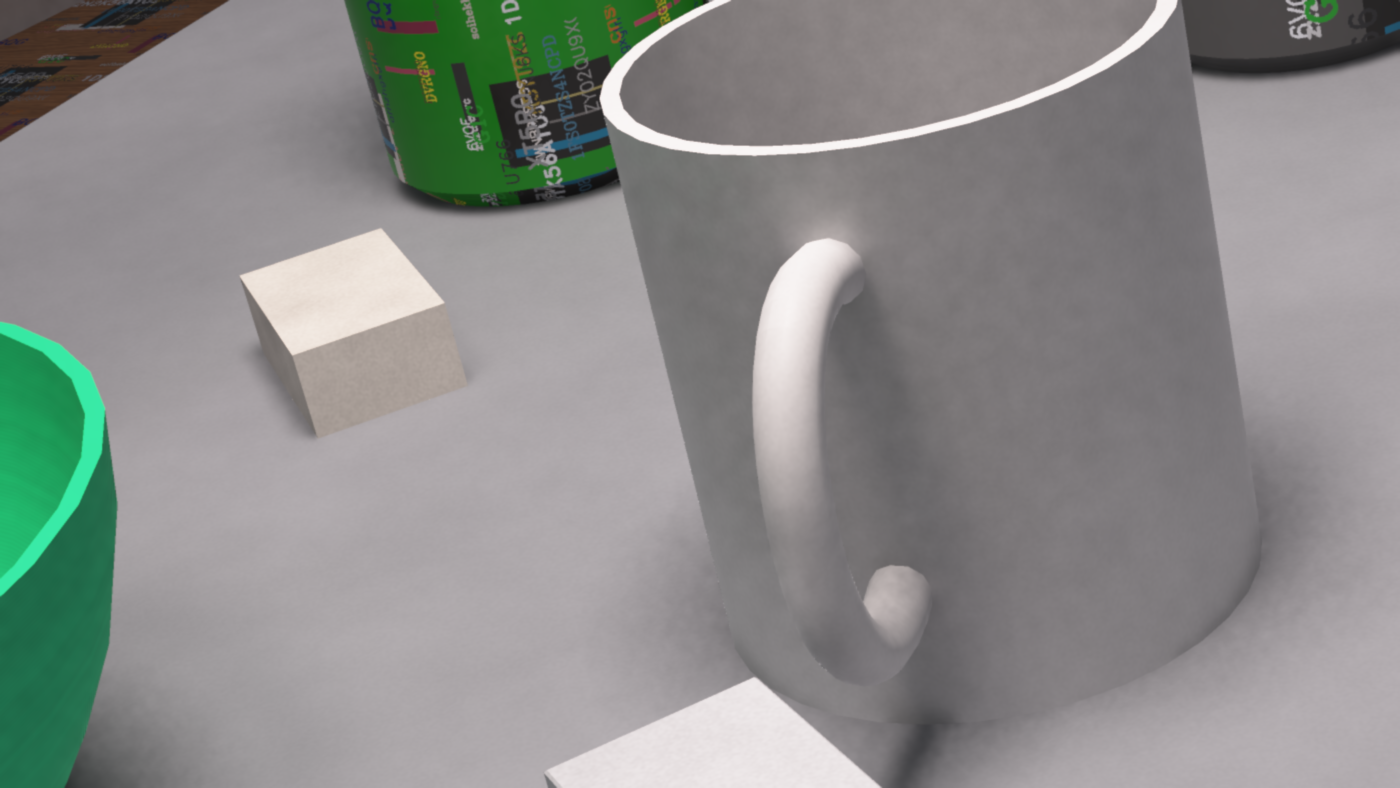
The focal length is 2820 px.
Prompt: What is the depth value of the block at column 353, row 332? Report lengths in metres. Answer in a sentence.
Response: The distance from the camera to the block at column 353, row 332 comes out to 0.571 metres.

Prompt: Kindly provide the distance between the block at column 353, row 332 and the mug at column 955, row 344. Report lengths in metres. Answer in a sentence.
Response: The Euclidean distance from the block at column 353, row 332 to the mug at column 955, row 344 measures 0.201 metres.

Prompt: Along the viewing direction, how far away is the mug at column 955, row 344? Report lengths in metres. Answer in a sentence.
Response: The distance from the camera to the mug at column 955, row 344 is 0.402 metres.

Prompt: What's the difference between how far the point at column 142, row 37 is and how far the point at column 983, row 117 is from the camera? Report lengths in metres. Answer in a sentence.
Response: In this image, the point at column 142, row 37 is behind the point at column 983, row 117 by roughly 3.508 metres.

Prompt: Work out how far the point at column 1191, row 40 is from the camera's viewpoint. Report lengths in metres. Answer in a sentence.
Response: The image puts the point at column 1191, row 40 at a depth of 0.646 metres.

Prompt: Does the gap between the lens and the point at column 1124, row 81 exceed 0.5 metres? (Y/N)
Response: N

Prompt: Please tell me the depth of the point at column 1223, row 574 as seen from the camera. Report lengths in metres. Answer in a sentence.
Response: Seen from the camera, the point at column 1223, row 574 lies at a depth of 0.437 metres.

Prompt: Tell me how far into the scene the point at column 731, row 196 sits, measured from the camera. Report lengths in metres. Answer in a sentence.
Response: Seen from the camera, the point at column 731, row 196 lies at a depth of 0.401 metres.

